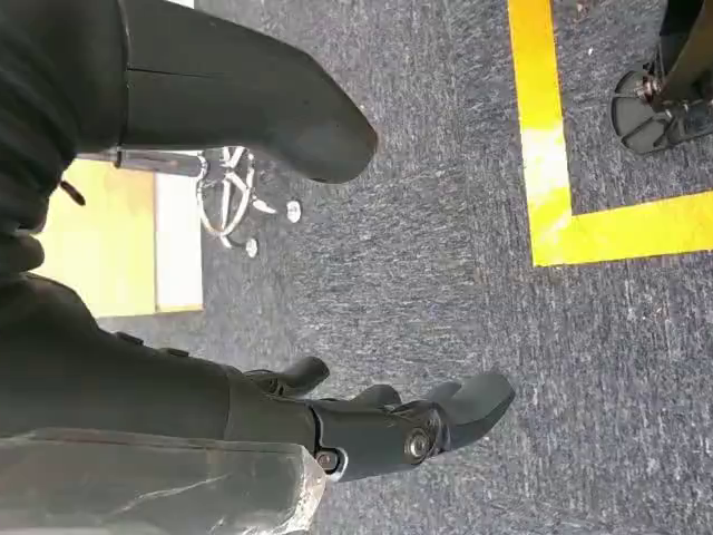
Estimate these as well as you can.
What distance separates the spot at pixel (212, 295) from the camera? 127.0 centimetres
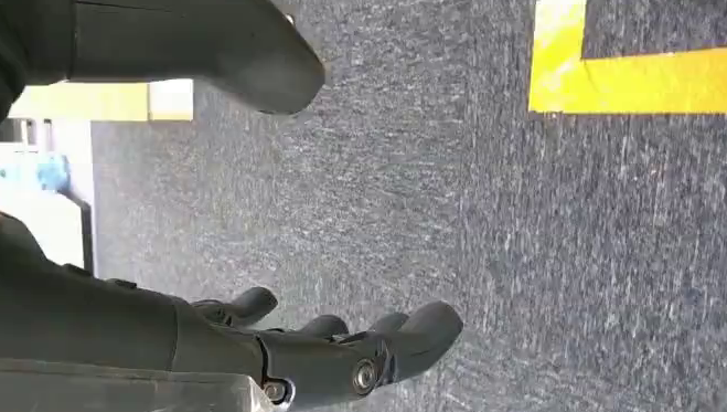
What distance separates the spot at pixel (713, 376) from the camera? 48.3 centimetres
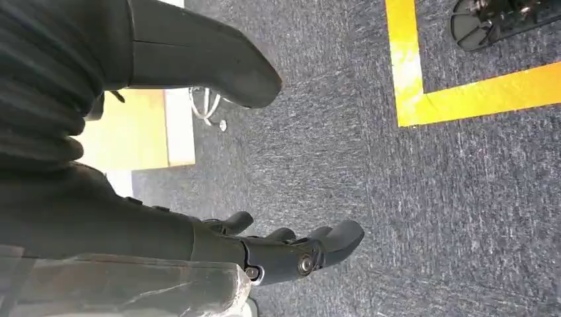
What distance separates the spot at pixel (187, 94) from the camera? 126.6 centimetres
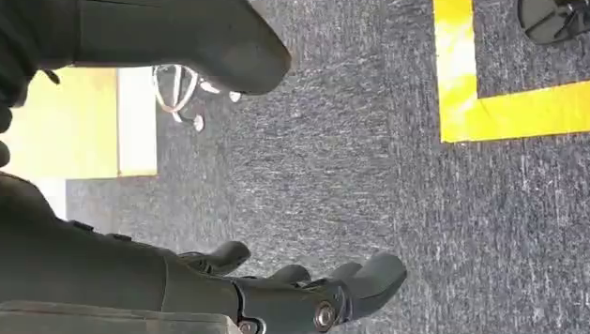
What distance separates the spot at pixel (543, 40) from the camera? 49.2 centimetres
